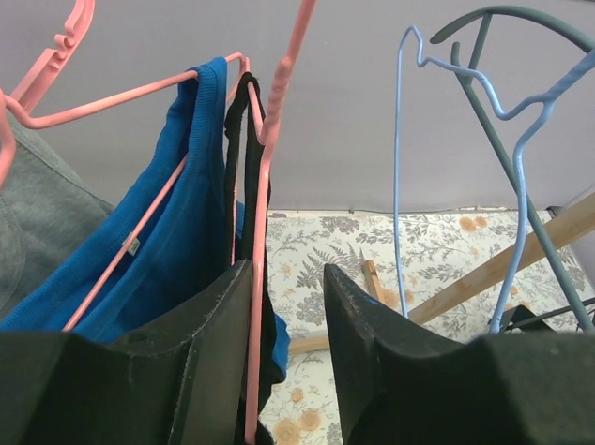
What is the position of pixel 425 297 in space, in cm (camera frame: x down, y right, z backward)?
(14.3, 24.3, -70.1)

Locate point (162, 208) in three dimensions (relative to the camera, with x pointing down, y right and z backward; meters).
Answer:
(-0.010, -0.095, -0.259)

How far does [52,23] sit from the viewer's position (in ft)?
1.242

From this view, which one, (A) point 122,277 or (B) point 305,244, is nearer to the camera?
(A) point 122,277

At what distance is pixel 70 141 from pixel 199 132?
373 mm

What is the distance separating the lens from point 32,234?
25.6 cm

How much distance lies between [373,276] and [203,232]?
448 millimetres

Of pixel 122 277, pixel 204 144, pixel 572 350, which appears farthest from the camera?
pixel 204 144

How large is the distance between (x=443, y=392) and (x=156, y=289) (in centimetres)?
26.3

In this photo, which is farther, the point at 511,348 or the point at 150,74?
the point at 150,74

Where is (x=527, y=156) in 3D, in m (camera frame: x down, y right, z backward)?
(-0.128, 0.450, -0.721)

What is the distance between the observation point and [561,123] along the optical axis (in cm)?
64.4

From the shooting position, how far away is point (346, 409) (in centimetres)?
9.2

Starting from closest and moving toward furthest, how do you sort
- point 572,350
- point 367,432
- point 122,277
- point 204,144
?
point 572,350
point 367,432
point 122,277
point 204,144

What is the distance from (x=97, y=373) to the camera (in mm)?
39

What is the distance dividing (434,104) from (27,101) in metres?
0.514

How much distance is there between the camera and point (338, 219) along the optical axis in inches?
29.53

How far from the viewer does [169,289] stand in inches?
11.32

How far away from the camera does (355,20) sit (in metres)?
0.429

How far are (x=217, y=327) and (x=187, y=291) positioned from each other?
242 millimetres

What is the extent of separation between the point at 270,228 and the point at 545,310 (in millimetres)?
586

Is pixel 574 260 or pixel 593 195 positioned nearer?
pixel 593 195

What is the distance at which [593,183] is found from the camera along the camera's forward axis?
0.854 metres
